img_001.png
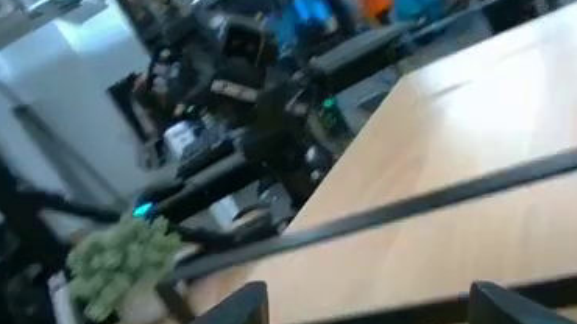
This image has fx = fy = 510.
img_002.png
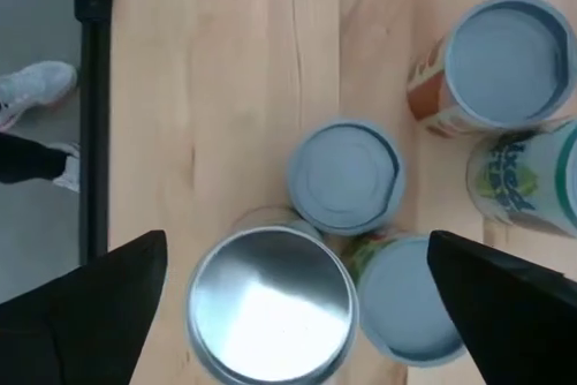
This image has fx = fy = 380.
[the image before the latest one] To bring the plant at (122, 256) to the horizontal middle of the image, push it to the right.
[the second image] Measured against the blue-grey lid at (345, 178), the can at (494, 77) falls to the right in the image.
